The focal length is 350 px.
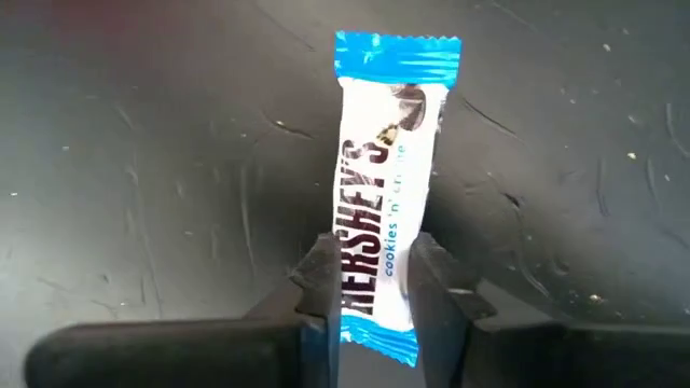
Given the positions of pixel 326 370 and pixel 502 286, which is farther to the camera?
pixel 502 286

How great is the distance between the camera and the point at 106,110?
0.106 m

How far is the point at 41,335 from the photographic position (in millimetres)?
116

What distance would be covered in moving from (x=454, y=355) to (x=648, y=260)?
3.07 inches

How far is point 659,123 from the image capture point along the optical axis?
99 mm

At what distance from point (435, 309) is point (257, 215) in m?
0.059

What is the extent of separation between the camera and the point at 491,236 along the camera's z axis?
105 mm

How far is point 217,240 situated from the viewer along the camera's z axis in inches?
4.30

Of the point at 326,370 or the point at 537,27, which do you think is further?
the point at 537,27

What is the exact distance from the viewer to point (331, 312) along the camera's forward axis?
6.3 centimetres

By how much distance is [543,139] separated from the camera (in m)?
0.101

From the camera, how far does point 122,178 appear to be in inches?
4.26

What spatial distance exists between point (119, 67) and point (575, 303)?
15.6cm

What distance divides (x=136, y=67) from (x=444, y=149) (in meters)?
0.095

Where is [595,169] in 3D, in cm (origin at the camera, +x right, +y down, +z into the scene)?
(7.3, -0.6, 10.1)

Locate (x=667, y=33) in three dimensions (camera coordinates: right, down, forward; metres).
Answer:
(0.089, -0.043, 0.096)

